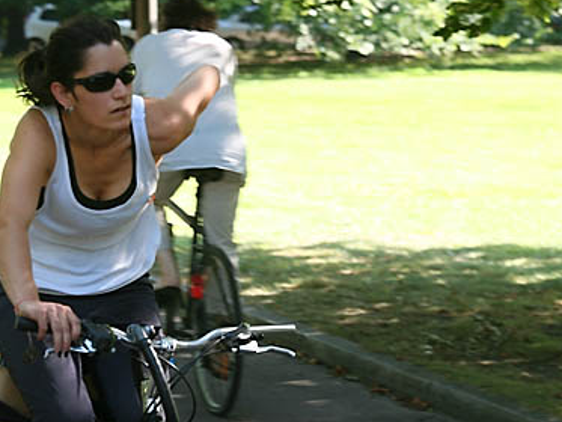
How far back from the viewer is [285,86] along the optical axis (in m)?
36.2

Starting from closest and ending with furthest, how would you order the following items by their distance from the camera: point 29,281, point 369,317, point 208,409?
point 29,281, point 208,409, point 369,317

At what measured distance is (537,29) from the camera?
49.3 meters

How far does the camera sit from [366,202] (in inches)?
632

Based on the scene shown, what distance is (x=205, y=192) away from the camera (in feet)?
27.4

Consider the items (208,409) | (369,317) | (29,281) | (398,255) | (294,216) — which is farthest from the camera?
(294,216)

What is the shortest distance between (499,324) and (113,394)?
5.74m

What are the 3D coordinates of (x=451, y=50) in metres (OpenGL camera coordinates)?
(4.19, 3.96, -42.98)

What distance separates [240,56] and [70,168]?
44536 mm

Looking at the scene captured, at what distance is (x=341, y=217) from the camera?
1494 cm

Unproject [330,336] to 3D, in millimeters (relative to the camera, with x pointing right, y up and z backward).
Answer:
(267, -676, -9359)

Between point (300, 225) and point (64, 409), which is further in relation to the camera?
point (300, 225)

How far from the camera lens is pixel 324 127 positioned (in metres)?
25.1

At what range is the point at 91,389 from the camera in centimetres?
434

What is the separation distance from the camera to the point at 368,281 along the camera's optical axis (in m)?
11.5

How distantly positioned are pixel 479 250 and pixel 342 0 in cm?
220

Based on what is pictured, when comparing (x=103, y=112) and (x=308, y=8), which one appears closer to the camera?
(x=103, y=112)

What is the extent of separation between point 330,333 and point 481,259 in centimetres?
325

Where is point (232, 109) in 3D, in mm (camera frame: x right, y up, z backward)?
(-235, 496, -8455)

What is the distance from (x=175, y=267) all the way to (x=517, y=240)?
5.43m

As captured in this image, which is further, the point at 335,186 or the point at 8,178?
the point at 335,186

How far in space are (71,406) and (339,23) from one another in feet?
123

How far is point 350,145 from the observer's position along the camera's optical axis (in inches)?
871
